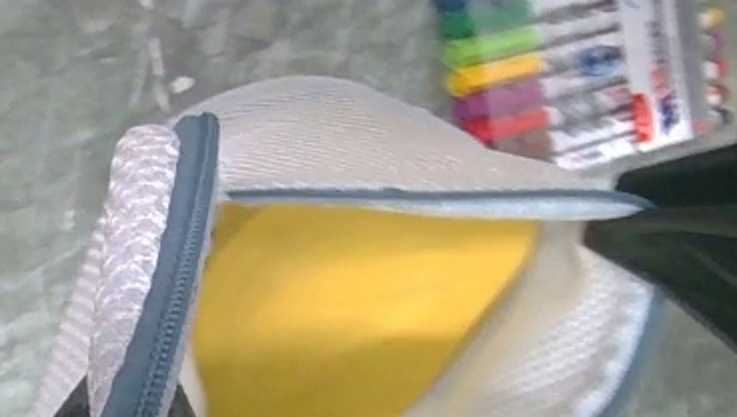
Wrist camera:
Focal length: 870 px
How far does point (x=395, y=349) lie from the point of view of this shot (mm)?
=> 340 millimeters
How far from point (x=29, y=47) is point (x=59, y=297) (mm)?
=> 105 millimeters
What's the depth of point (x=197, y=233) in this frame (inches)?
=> 4.8 inches
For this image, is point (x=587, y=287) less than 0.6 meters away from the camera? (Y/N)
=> Y
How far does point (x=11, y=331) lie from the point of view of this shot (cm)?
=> 34.3 centimeters
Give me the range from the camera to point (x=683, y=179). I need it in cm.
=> 30.4 centimeters
